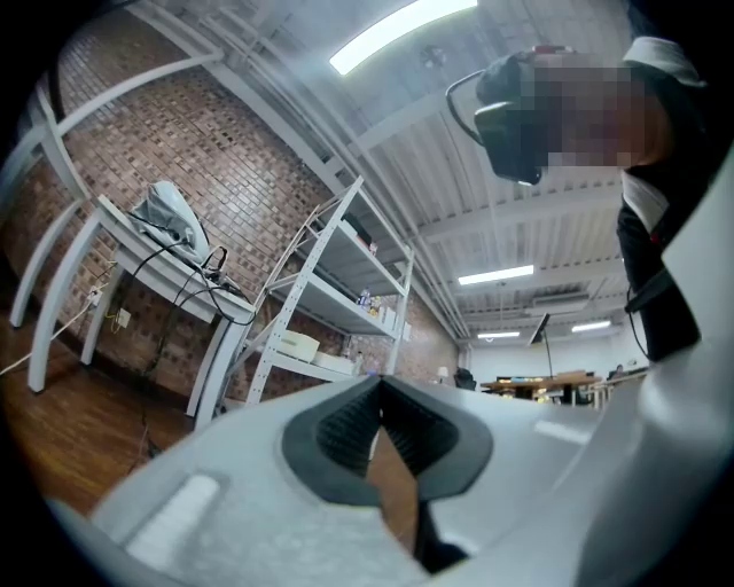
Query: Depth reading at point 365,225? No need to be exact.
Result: About 1.5m.
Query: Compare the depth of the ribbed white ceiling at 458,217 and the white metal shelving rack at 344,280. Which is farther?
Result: The ribbed white ceiling.
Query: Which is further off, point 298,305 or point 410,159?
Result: Point 410,159.
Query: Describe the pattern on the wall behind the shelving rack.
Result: Brickwork in mixed brown tones
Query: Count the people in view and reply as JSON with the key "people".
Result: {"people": 1}
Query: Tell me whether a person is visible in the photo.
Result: Yes, at the upper right.
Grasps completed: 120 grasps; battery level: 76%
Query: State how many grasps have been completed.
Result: 120 grasps have been completed.
